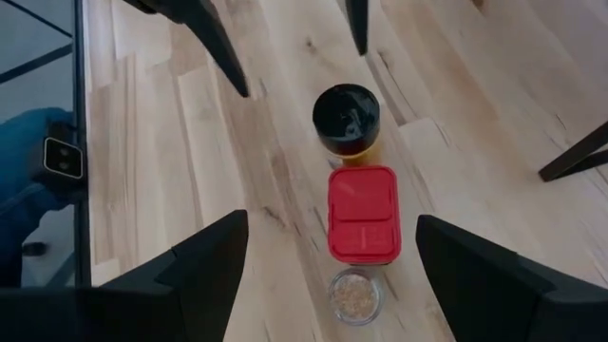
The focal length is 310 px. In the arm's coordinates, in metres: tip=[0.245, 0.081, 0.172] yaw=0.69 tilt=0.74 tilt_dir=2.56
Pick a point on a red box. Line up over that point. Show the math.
Red box: pixel (362, 213)
Going straight down, the gripper lands at: (362, 252)
Offset right in the picture: about 0.002 m
Offset up in the picture: about 0.026 m
Picture right, in the arm's axes = (cos(yaw), sin(yaw)) = (cos(0.69), sin(0.69)) = (0.771, 0.637)
Picture up, in the arm's axes = (-sin(yaw), cos(yaw)) = (-0.637, 0.771)
Move = offset right * picture right + offset up * picture up = 0.002 * (0.771, 0.637) + 0.026 * (-0.637, 0.771) = (-0.015, 0.021) m
Target = tip + move = (0.245, 0.081) + (-0.015, 0.021) = (0.230, 0.102) m
Distance to move = sqrt((-0.015)^2 + 0.021^2) = 0.026 m
Lined up already (within 0.02 m)? 0.026 >= 0.02, so no
